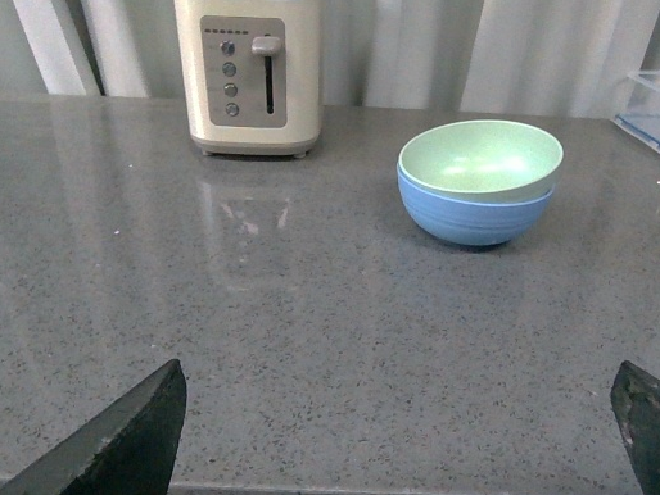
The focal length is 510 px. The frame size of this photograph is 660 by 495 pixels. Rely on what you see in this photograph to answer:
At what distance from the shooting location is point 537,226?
1.559 feet

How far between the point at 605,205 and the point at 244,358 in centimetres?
41.3

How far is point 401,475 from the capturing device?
0.245m

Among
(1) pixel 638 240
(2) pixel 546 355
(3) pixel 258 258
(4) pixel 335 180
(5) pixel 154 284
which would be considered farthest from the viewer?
(4) pixel 335 180

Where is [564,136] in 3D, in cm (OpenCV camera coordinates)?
(33.3, -15.8, 72.2)

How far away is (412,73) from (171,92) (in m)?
0.382

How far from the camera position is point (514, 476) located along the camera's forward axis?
0.244m

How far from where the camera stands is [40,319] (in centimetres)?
34.3

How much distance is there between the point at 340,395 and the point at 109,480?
226 mm

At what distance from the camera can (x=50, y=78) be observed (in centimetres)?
82.4

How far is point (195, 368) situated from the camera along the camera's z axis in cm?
30.6

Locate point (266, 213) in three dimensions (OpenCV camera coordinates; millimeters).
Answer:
(-60, -32, 488)

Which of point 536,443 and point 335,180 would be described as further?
point 335,180

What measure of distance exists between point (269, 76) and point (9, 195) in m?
0.282

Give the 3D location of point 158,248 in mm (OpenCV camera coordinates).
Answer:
(-141, 1, 427)

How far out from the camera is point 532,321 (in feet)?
1.154

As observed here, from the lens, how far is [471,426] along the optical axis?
0.271 metres

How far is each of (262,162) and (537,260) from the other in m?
0.325

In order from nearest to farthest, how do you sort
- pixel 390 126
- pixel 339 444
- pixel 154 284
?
pixel 339 444
pixel 154 284
pixel 390 126

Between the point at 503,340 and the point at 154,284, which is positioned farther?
the point at 154,284

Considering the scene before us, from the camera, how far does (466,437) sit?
0.867 ft

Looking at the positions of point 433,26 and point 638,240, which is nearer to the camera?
point 638,240

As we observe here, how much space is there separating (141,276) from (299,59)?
0.941 ft
